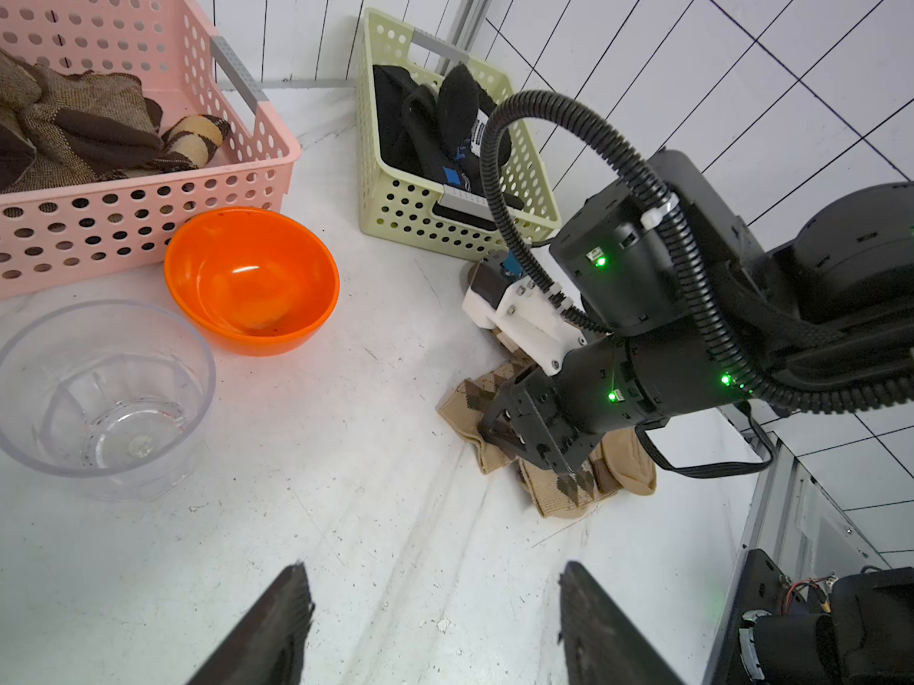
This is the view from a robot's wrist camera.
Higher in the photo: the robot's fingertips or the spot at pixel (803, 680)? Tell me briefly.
In the photo, the robot's fingertips appear higher than the spot at pixel (803, 680).
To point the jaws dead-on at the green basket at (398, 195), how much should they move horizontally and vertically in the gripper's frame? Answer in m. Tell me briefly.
Approximately 0.019 meters to the left and 0.045 meters up.
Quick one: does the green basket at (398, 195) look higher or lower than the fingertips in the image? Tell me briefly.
The green basket at (398, 195) is higher in the image.
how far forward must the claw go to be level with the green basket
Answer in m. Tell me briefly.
0.331 meters ahead.
